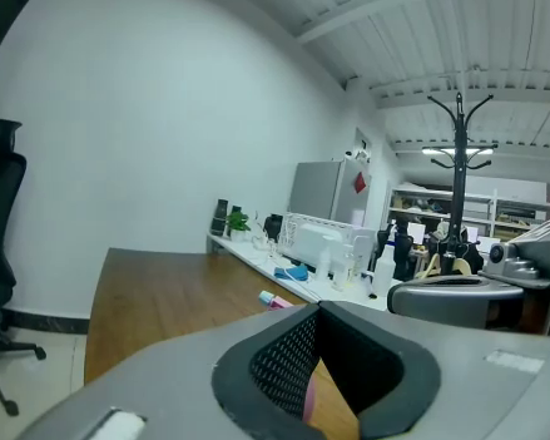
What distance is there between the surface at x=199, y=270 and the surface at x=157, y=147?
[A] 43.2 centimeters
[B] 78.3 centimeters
B
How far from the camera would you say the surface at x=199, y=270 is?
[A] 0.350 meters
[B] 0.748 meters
B
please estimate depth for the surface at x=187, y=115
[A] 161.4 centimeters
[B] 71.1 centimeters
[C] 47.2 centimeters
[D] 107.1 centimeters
D
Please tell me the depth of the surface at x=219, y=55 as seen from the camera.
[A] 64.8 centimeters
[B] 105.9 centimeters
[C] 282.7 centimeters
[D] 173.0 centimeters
B
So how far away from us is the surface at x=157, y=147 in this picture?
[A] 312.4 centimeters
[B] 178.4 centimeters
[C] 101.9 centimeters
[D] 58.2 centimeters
C
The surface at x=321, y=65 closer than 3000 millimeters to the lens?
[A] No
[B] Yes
B
